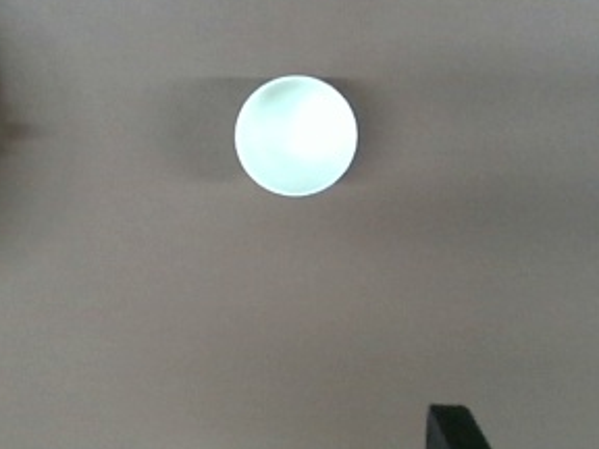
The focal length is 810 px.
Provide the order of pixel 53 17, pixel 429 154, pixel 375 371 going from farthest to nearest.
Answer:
pixel 375 371 → pixel 429 154 → pixel 53 17

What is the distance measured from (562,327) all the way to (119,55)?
15.60 inches

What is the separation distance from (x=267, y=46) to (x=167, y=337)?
0.237m

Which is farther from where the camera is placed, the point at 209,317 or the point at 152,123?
the point at 209,317

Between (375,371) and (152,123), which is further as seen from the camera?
(375,371)

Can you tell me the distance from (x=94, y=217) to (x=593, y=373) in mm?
406

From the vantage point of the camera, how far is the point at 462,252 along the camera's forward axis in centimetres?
62.6

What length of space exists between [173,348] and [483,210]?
0.849 ft

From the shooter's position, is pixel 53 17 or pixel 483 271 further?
pixel 483 271

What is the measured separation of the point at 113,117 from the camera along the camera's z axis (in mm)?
581

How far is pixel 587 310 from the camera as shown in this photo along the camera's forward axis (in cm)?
64.6

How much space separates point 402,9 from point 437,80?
5.8 centimetres

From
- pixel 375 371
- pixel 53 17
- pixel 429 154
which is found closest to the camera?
pixel 53 17

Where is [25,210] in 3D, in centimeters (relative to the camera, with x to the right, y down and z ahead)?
(-20.6, -1.0, 59.6)

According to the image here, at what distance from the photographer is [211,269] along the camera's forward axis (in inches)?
24.31

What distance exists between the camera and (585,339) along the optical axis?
65.2 cm

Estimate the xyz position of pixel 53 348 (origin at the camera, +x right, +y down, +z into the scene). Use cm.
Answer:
(-19.2, 9.6, 62.7)

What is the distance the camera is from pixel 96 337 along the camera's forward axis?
627 millimetres

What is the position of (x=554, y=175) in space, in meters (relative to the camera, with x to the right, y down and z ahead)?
(0.189, -0.038, 0.614)

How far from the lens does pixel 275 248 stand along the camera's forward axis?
616 mm

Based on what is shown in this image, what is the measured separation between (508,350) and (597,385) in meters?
0.078

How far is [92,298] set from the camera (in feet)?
2.027

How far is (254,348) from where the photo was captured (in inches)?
25.08
